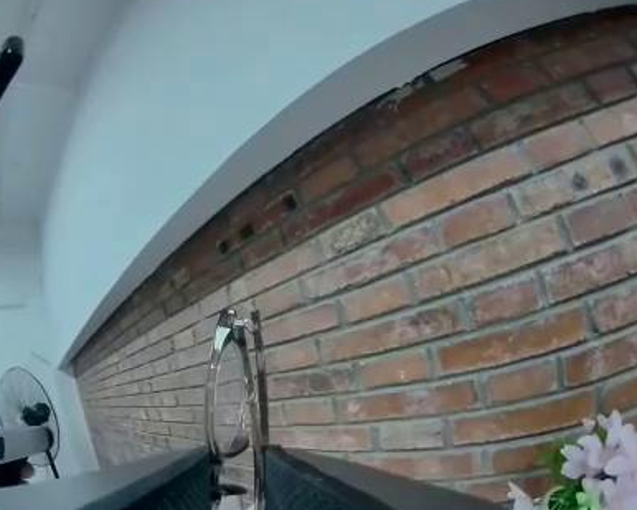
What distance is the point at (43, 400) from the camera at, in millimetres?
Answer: Roughly 871 millimetres from the viewpoint.
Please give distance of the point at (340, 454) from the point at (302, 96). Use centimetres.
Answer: Around 59.0 centimetres, point to point.
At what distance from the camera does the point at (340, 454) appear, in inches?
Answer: It's roughly 15.0 inches from the lens.
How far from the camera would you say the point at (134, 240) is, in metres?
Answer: It's about 0.523 metres away.
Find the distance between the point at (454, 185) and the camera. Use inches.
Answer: It's about 15.1 inches away.
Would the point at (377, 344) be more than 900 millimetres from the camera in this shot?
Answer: no
